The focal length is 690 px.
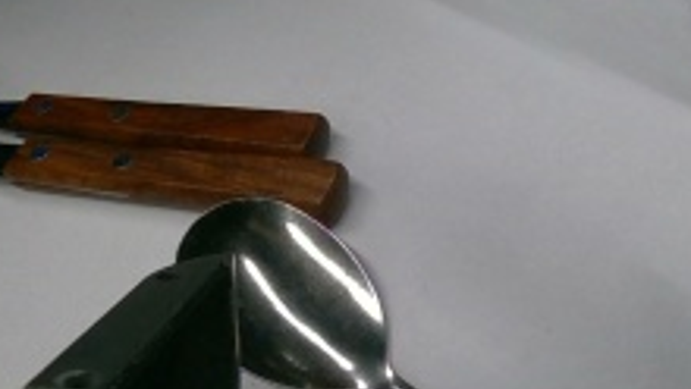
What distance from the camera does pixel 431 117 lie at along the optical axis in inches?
7.35

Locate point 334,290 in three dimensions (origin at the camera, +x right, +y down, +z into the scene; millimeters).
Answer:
(-2, 21, 146)

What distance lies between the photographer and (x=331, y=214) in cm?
16.6

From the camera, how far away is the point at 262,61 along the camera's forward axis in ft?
0.721

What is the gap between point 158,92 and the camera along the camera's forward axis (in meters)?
0.220

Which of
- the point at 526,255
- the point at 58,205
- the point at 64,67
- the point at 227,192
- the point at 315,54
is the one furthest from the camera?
the point at 64,67

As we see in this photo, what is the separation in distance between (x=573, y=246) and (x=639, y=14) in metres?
0.088

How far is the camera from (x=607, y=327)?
0.134m

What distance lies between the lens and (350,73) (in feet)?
0.679

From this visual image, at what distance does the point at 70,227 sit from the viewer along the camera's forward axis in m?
0.188

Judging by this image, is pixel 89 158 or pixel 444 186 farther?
pixel 89 158

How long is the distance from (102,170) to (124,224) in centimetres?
1.5

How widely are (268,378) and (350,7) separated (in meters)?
0.134

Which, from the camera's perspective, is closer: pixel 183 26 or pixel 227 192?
pixel 227 192

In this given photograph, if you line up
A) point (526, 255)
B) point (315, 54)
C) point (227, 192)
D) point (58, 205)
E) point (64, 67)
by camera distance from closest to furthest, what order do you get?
point (526, 255) < point (227, 192) < point (58, 205) < point (315, 54) < point (64, 67)

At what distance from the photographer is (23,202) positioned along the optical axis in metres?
0.199

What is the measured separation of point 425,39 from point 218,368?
5.84 inches

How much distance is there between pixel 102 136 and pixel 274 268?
81 millimetres

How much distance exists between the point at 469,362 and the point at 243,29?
5.64 inches

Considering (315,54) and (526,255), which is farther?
(315,54)

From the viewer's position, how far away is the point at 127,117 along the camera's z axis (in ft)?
0.651

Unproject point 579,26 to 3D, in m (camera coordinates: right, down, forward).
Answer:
(0.069, -0.050, 0.200)

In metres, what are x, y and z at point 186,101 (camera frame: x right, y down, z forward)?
(-0.047, -0.027, 0.214)
